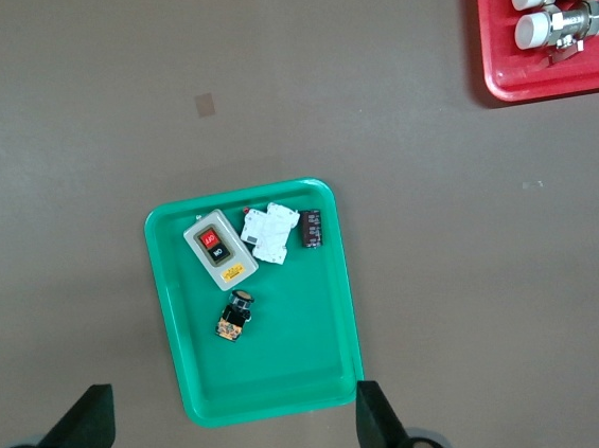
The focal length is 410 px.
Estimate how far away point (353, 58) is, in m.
0.56
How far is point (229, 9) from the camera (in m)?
0.55
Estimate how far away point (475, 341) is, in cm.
61.2
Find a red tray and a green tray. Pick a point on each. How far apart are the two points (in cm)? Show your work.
Red tray: pixel (515, 74), depth: about 56.2 cm
Green tray: pixel (294, 362), depth: about 61.3 cm
Gap in the image plane: about 51.2 cm
Depth gap = 61.3 - 56.2 = 5.1 cm
Straight-line distance = sqrt(gap in the image plane^2 + depth gap^2) = sqrt(51.2^2 + 5.1^2) = 51.5 cm
